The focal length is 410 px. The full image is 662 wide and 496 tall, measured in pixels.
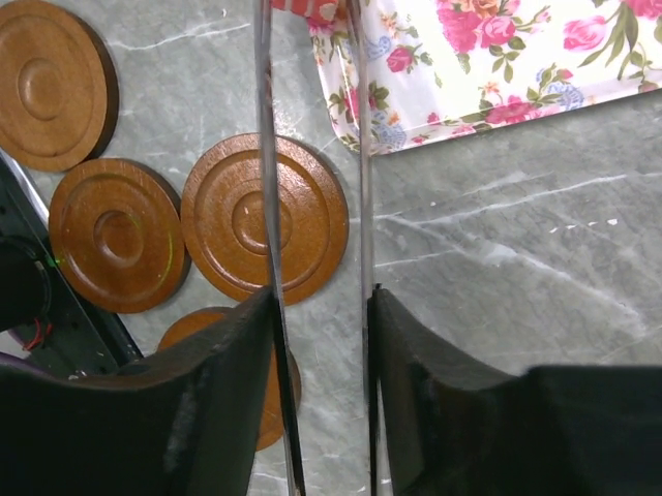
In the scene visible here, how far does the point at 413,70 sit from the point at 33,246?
29.2 cm

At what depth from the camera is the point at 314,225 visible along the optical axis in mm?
246

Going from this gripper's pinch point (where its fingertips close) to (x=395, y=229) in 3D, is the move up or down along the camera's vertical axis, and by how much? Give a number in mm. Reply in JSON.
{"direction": "up", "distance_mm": 28}

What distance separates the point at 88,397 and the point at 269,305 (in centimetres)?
8.4

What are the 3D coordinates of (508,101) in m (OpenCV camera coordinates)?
(0.090, -0.076, 0.214)

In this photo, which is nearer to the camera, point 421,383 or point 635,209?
point 421,383

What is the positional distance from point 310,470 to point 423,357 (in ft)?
0.85

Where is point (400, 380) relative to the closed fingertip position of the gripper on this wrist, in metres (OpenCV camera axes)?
(0.016, 0.005, -0.079)

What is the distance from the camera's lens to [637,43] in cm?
19.5

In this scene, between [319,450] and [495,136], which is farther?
[319,450]

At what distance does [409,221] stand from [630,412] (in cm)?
21.4

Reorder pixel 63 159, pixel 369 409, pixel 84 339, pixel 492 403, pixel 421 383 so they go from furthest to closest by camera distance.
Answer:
pixel 84 339, pixel 63 159, pixel 369 409, pixel 421 383, pixel 492 403

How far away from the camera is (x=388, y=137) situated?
0.748 ft

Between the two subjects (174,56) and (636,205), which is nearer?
(636,205)

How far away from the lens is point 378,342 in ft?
0.37

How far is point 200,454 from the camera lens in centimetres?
6.6

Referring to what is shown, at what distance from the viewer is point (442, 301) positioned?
9.74 inches

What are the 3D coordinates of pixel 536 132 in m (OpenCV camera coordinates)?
(0.106, -0.061, 0.217)

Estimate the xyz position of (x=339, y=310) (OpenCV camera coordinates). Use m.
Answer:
(0.001, 0.042, 0.264)

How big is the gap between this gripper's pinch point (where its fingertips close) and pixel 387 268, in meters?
0.11

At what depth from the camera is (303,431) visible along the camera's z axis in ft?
0.95

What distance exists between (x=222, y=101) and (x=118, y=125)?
0.265ft

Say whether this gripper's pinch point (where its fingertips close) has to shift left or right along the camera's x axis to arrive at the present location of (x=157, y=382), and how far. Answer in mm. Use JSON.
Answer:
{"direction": "left", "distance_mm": 22}

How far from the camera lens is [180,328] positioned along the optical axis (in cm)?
28.5

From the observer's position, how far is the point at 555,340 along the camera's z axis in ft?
0.78

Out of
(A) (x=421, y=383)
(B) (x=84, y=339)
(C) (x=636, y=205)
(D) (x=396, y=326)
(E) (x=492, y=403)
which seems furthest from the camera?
(B) (x=84, y=339)
